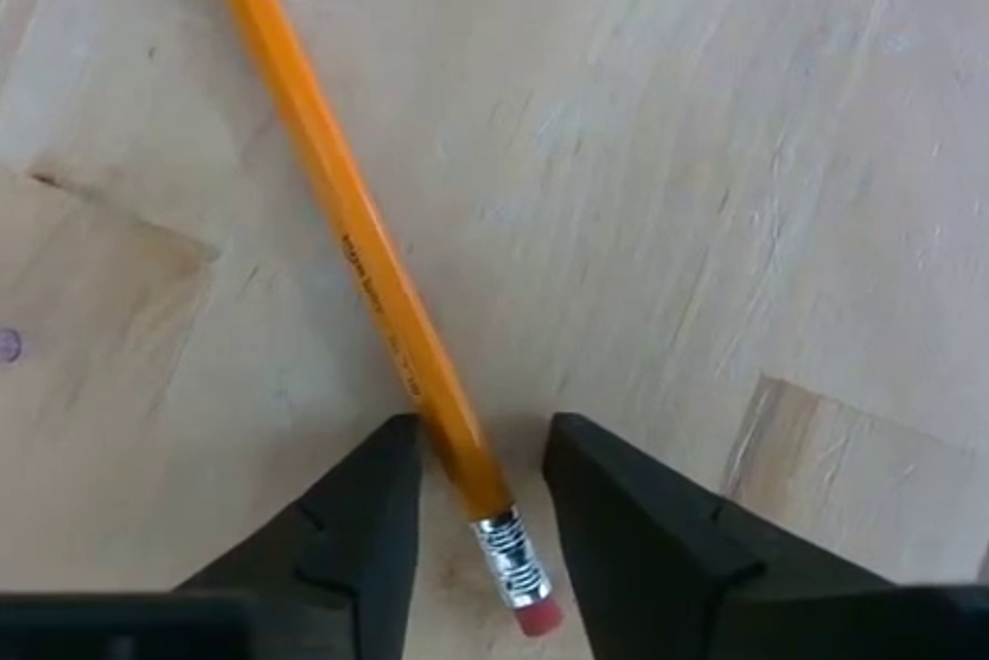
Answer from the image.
The orange pencil is located 73 millimeters from the end effector's fingertips.
Relative to where the jaws point in the wrist view, the metal ferrule is 12 millimeters down.
